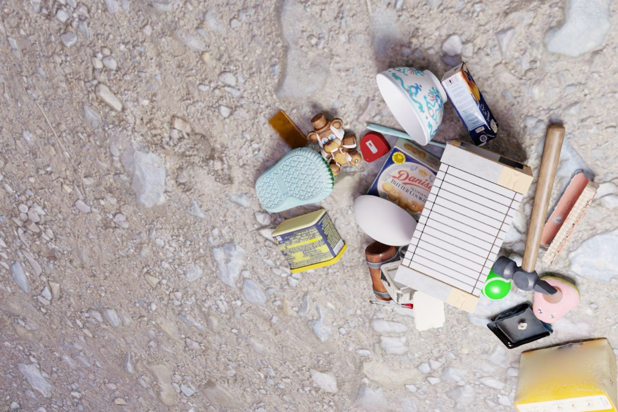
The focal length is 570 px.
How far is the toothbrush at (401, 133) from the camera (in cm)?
105.7
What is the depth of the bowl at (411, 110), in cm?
96.6
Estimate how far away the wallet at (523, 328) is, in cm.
122.5
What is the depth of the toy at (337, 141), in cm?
109.2
